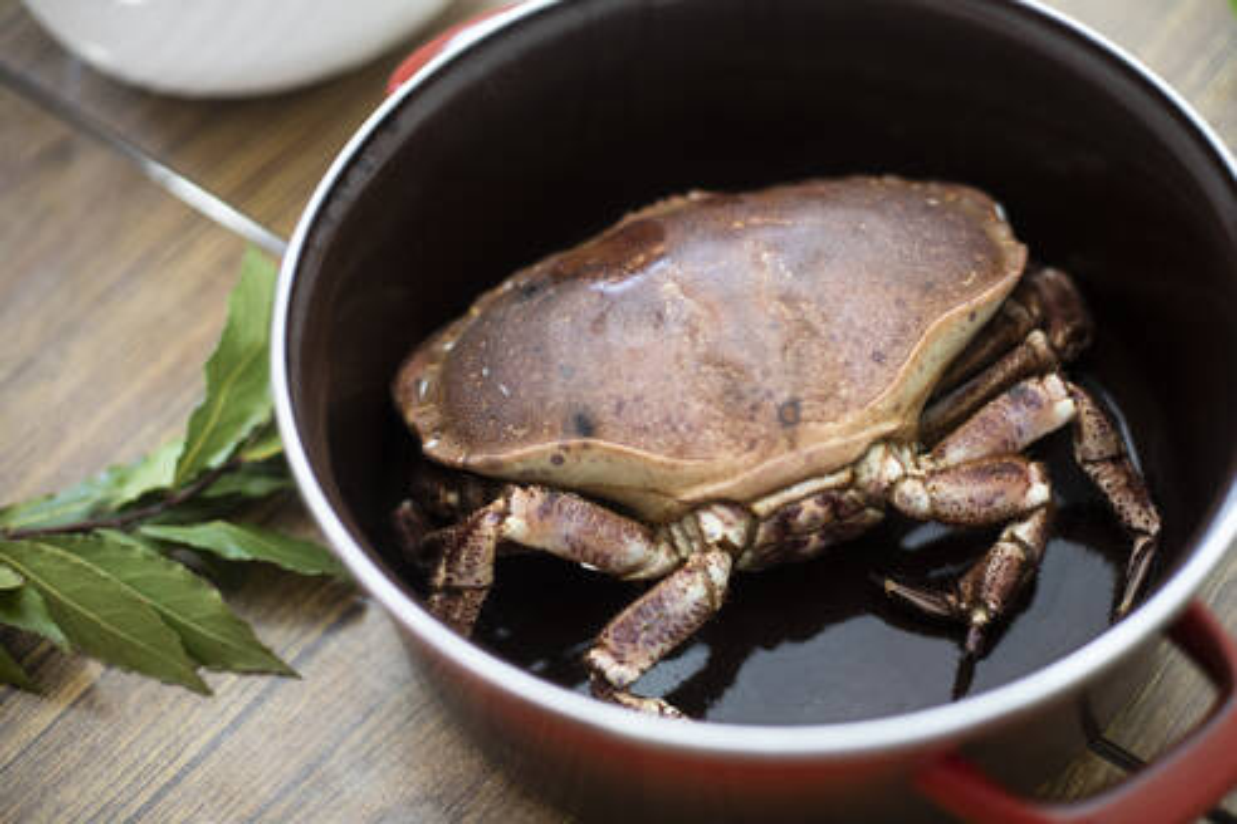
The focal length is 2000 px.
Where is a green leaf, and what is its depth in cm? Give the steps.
Pixel: (235, 375)
Opposite edges: (182, 483), (267, 260)
Size in the image = sqrt((267 - 182)^2 + (483 - 260)^2) = 239 px
Actual size: about 6.1 cm
Distance from the camera = focal length * actual size / size in the image = 2000 * 6.1 / 239 = 51.0 cm
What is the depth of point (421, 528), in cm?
50.9
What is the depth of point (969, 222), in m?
0.515
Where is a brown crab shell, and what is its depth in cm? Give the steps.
Pixel: (715, 342)
Opposite edges: (413, 428), (1022, 257)
Size in the image = sqrt((1022 - 413)^2 + (428 - 257)^2) = 633 px
Actual size: about 15.6 cm
Distance from the camera = focal length * actual size / size in the image = 2000 * 15.6 / 633 = 49.3 cm
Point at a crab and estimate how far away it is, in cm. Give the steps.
Pixel: (755, 410)
Opposite edges: (423, 448), (1087, 342)
Size in the image = sqrt((1087 - 423)^2 + (448 - 342)^2) = 672 px
Actual size: about 16.6 cm
Distance from the camera = focal length * actual size / size in the image = 2000 * 16.6 / 672 = 49.4 cm
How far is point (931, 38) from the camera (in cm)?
50.7
